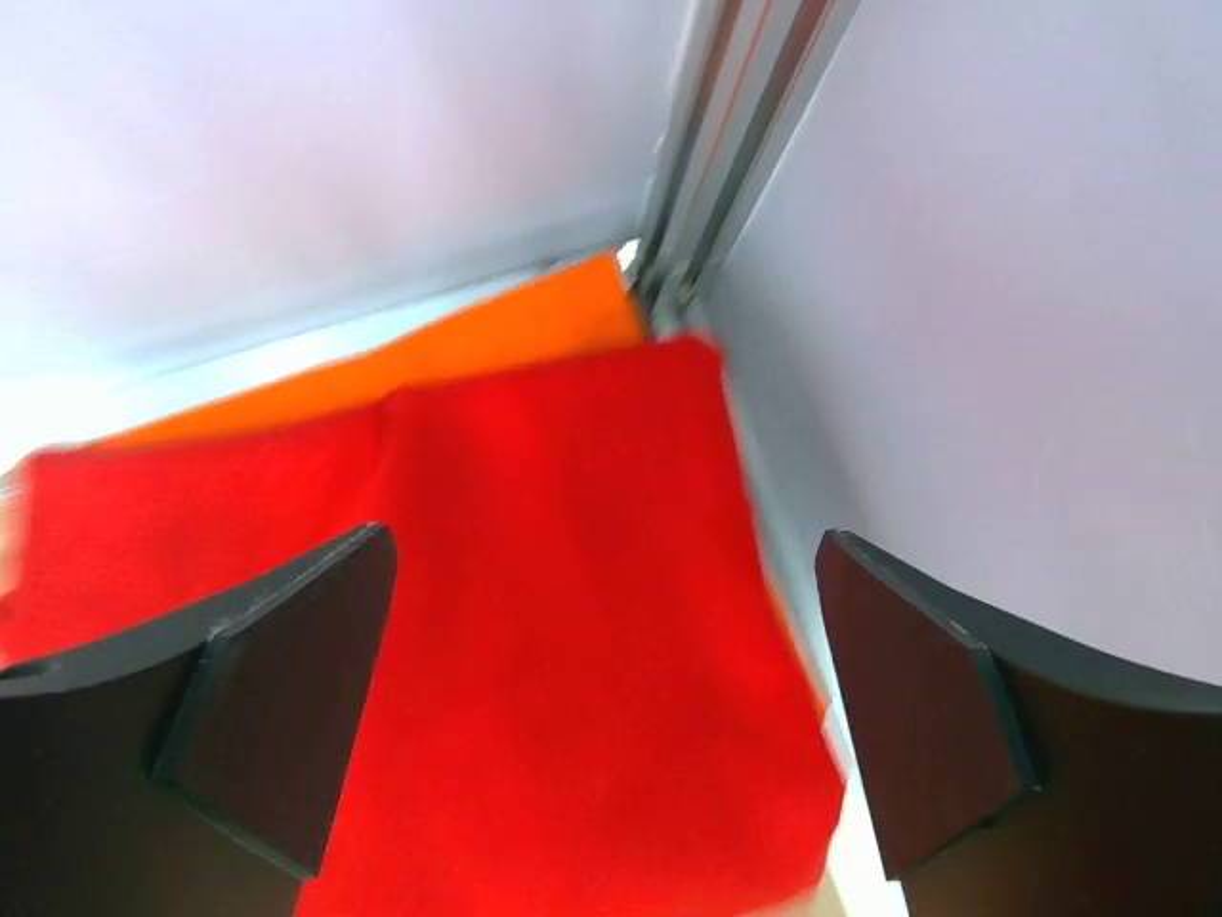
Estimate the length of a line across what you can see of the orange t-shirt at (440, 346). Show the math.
Physical size ≈ 19.3 cm
Opposite edges: (98, 440), (629, 295)
Size in pixels = sqrt((629 - 98)^2 + (440 - 295)^2) = 550 px
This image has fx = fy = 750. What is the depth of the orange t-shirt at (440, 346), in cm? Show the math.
Distance = focal length * physical size / size in pixels = 750 * 19.3 / 550 = 26.3 cm
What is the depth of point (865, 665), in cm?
12.4
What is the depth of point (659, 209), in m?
0.28
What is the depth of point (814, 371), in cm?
26.1
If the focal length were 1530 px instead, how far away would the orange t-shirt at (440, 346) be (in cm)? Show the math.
Distance = focal length * physical size / size in pixels = 1530 * 19.3 / 550 = 53.7 cm
